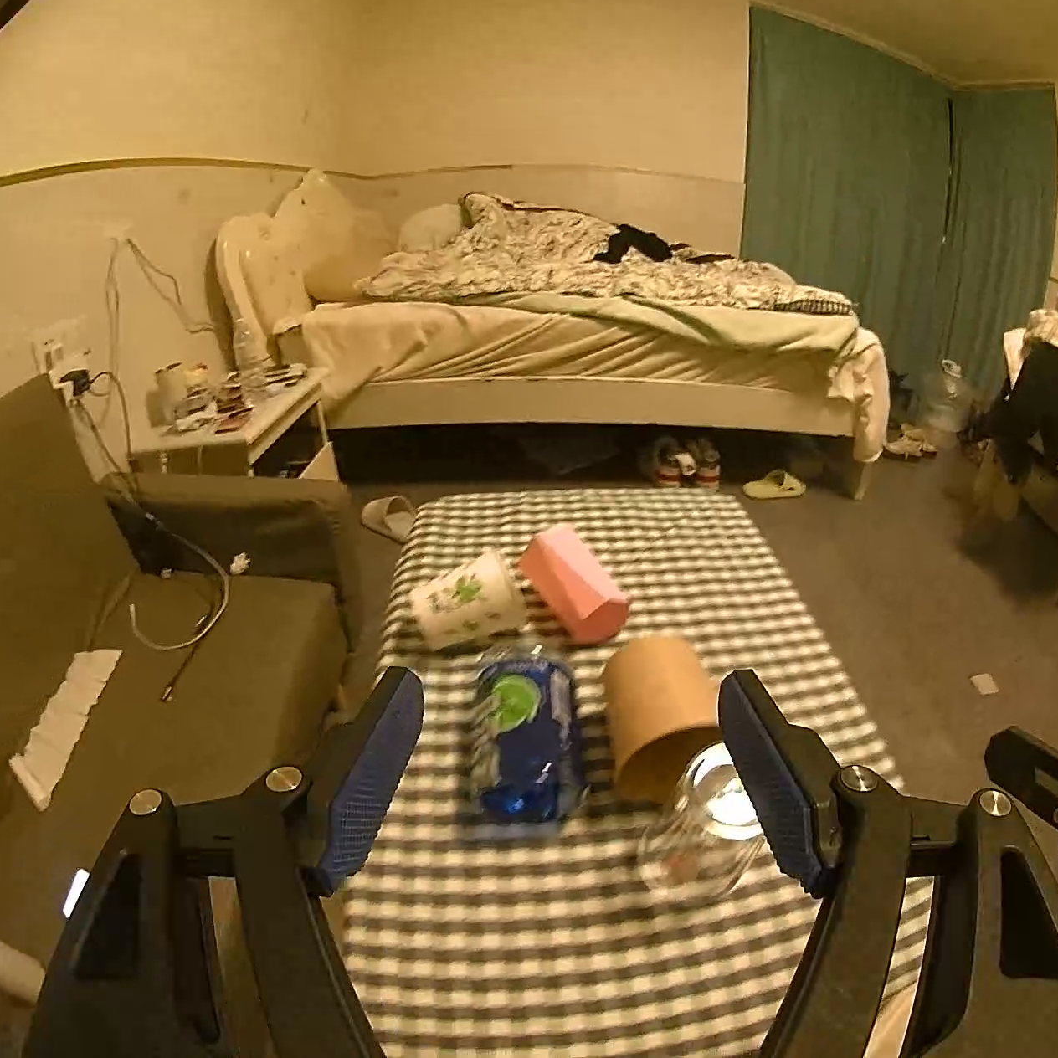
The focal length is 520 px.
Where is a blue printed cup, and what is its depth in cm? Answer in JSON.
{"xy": [526, 737], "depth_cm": 27.9}
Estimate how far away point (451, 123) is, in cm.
196.8
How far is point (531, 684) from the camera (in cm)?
30.8
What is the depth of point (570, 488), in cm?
164.4
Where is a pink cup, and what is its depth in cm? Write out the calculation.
Pixel: (572, 586)
Edge pixels: (535, 535), (613, 636)
Span in the image = √((613 - 535)² + (636 - 535)²) = 128 px
Actual span ≈ 10.8 cm
Depth = focal length × actual span / span in the image = 520 × 10.8 / 128 = 43.9 cm
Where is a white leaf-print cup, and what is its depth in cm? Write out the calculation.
Pixel: (468, 611)
Edge pixels: (417, 626), (519, 584)
Span in the image = √((519 - 417)² + (626 - 584)²) = 110 px
Actual span ≈ 8.5 cm
Depth = focal length × actual span / span in the image = 520 × 8.5 / 110 = 40.2 cm
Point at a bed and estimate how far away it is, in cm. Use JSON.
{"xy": [589, 347], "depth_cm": 135.5}
